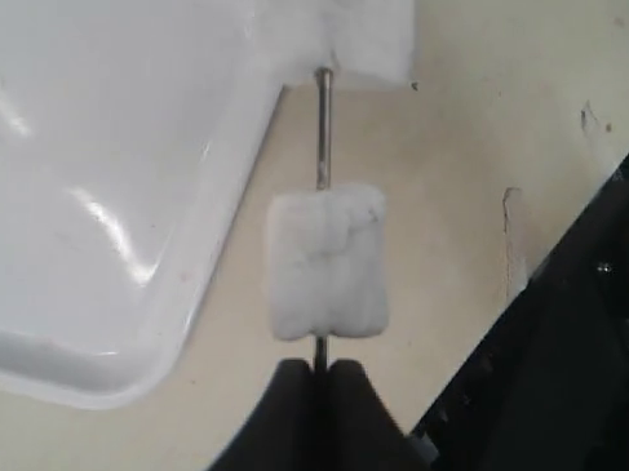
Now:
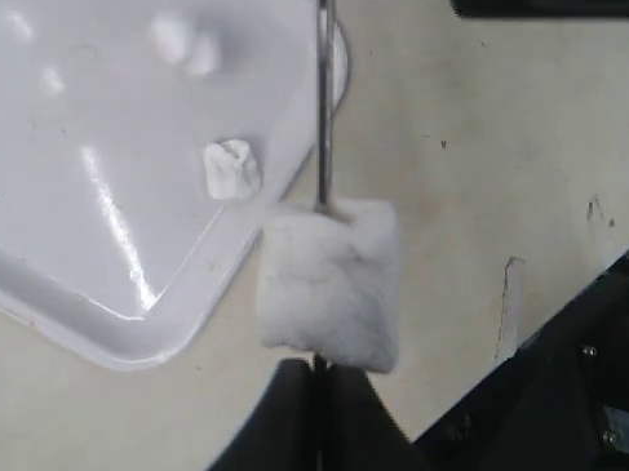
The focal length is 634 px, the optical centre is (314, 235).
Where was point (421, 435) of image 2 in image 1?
[443, 391]
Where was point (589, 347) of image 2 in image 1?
[603, 264]
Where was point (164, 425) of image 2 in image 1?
[169, 450]
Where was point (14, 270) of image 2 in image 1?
out of view
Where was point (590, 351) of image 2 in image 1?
[605, 268]
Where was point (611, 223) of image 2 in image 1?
[608, 128]
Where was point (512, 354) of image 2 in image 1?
[523, 287]
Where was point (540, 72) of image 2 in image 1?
out of view
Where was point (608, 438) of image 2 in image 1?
out of view
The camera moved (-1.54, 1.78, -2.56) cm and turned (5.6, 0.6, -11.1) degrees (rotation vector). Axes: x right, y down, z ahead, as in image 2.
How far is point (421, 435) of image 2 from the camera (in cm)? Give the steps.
Same point in image 1: (443, 391)
Lens distortion: small
Without the rotation = (443, 391) rotated by (-5.6, -0.6, 11.1) degrees = (401, 480)
Disparity in y = 480 - 435 = 45 px
Pixels from centre = 480 - 235 = 245 px
Depth = (focal length * move down - pixels from centre * move ahead) / disparity = (634 * 1.78 - 245 * (-2.56)) / 45 = (1128.52 - (-627.2)) / 45 = 1755.72 / 45 = 39.0 cm
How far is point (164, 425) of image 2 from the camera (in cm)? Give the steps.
Same point in image 1: (169, 450)
Lens distortion: small
Without the rotation = (169, 450) rotated by (-5.6, -0.6, 11.1) degrees = (110, 488)
Disparity in y = 488 - 425 = 63 px
Pixels from centre = 488 - 235 = 253 px
Depth = (focal length * move down - pixels from centre * move ahead) / disparity = (634 * 1.78 - 253 * (-2.56)) / 63 = (1128.52 - (-647.68)) / 63 = 1776.2 / 63 = 28.2 cm
